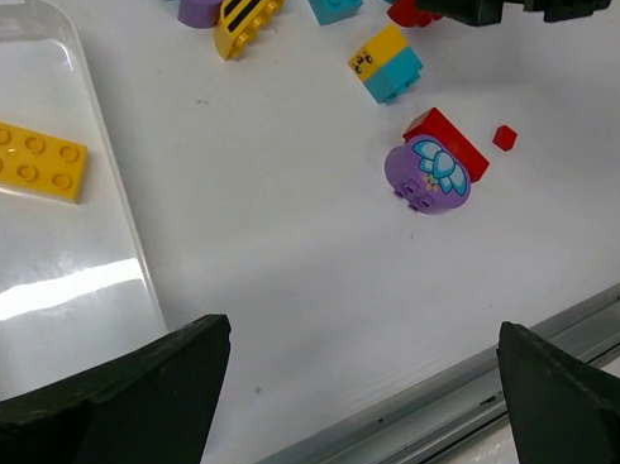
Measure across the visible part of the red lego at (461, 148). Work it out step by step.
Real size ≈ 6.7 cm
Opposite edges: (415, 120), (488, 165)
Size in pixels = sqrt((488 - 415)^2 + (165 - 120)^2) = 86 px
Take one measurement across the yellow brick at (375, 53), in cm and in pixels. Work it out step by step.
Real size ≈ 4.3 cm
Opposite edges: (355, 71), (401, 32)
Size in pixels = sqrt((401 - 355)^2 + (71 - 32)^2) = 60 px
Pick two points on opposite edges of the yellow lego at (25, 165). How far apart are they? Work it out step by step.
Real size ≈ 3.1 cm
Opposite edges: (20, 187), (33, 132)
Size in pixels = sqrt((33 - 20)^2 + (187 - 132)^2) = 57 px
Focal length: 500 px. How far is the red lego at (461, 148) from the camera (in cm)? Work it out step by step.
Distance = focal length * real size / size in pixels = 500 * 6.7 / 86 = 39.0 cm
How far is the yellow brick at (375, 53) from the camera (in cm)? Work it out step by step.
Distance = focal length * real size / size in pixels = 500 * 4.3 / 60 = 35.8 cm
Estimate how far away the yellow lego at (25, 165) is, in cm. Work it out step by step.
Distance = focal length * real size / size in pixels = 500 * 3.1 / 57 = 27.2 cm
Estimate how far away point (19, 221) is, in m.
0.28
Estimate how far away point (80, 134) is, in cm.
29.2
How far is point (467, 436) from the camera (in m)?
0.41
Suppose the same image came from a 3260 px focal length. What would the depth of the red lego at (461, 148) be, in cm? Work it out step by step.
Distance = focal length * real size / size in pixels = 3260 * 6.7 / 86 = 254.0 cm
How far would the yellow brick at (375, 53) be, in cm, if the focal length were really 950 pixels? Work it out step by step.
Distance = focal length * real size / size in pixels = 950 * 4.3 / 60 = 68.1 cm
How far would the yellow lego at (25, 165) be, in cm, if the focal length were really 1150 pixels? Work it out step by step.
Distance = focal length * real size / size in pixels = 1150 * 3.1 / 57 = 62.5 cm
